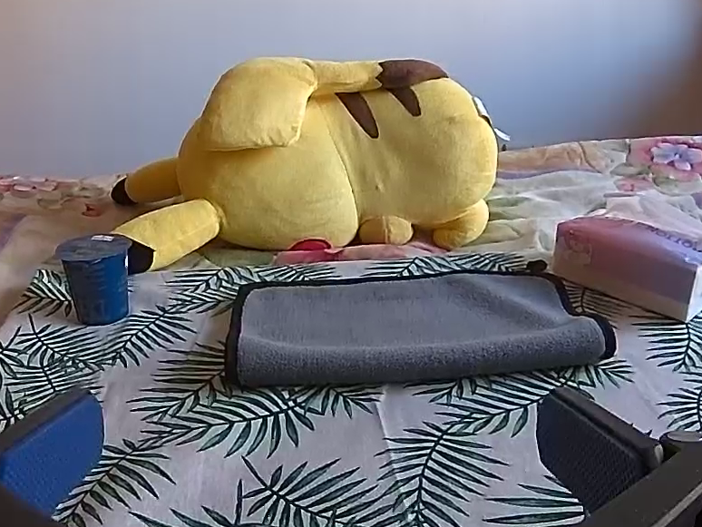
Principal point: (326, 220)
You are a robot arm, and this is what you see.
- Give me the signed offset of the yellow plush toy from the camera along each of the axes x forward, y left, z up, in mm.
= (729, -12, 92)
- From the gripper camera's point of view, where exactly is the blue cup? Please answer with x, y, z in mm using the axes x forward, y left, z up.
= (517, 184, -20)
